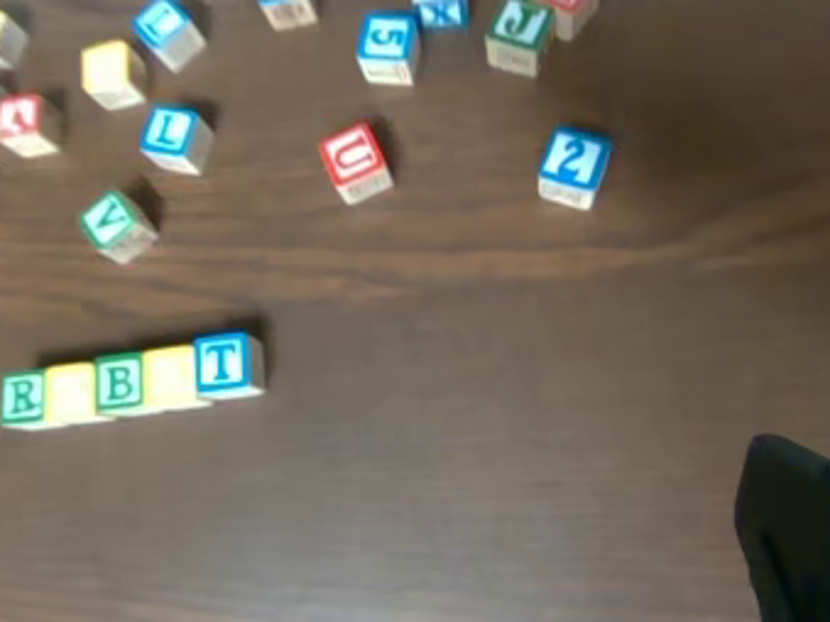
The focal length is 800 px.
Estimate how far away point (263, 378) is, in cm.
44.7
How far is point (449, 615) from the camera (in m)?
0.389
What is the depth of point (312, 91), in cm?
49.7
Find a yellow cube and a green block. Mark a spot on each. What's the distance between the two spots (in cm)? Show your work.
Yellow cube: pixel (172, 361), depth: about 43.4 cm
Green block: pixel (525, 20), depth: about 44.0 cm
Difference in the image plane: about 27.0 cm
Depth difference = 44.0 - 43.4 = 0.6 cm
Total distance = sqrt(difference in the image plane^2 + depth difference^2) = sqrt(27.0^2 + 0.6^2) = 27.0 cm
